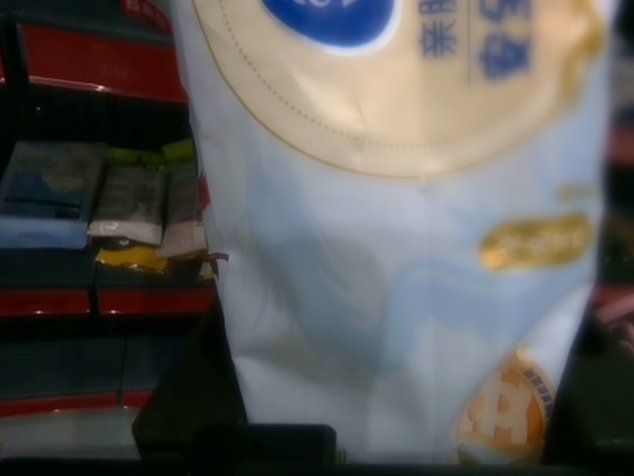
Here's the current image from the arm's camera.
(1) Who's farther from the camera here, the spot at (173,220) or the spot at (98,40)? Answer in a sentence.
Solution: The more distant is the spot at (173,220).
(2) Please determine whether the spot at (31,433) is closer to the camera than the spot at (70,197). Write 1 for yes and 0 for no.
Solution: 0
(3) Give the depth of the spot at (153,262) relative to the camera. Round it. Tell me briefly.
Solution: Maybe 0.70 m.
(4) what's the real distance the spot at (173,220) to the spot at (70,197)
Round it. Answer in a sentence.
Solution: They're about 0.15 m apart.
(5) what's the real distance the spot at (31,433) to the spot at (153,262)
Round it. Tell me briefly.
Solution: Approximately 0.58 m.
